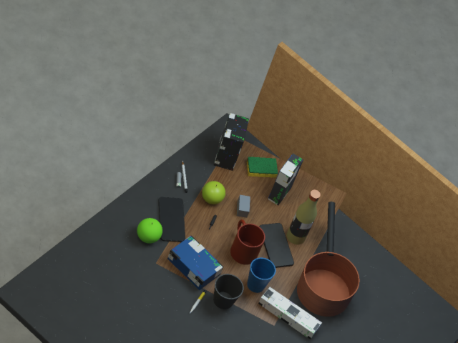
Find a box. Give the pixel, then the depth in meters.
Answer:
(290, 313), 5.214 meters

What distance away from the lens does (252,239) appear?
5.348 meters

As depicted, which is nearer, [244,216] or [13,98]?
[244,216]

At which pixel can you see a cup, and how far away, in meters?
[260, 274], 5.289 meters

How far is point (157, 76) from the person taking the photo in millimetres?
6875

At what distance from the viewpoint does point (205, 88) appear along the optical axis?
6890 mm

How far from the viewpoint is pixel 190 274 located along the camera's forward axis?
17.145 feet

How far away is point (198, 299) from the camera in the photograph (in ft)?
17.088

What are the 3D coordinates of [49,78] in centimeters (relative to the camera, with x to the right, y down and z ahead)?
(-68.1, -35.5, 675.4)

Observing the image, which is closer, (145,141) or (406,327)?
(406,327)

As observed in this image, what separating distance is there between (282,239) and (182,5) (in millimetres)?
1956

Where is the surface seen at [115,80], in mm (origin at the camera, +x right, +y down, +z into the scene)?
(-435, -350, 6818)

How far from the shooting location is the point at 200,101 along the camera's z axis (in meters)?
6.849

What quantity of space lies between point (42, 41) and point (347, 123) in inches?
66.84

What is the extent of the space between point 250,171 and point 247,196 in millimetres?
107

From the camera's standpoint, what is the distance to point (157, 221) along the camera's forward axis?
5266 mm

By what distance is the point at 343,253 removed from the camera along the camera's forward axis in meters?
5.428

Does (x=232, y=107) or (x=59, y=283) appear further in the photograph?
(x=232, y=107)

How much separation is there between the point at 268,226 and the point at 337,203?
257 millimetres
